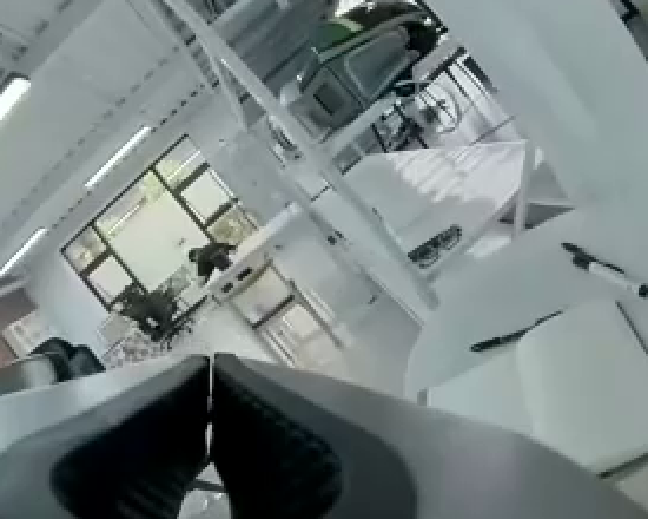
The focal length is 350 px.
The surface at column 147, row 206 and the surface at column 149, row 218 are 0.14m apart.
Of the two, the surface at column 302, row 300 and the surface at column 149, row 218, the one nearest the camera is the surface at column 302, row 300.
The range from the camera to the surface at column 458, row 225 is 1.03m.
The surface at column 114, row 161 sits 3.51m from the camera.
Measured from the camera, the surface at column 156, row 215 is 3.83m away.
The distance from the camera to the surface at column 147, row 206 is 3.79m.
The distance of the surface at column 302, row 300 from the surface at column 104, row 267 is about 2.93m.
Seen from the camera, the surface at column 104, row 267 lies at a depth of 3.79m.
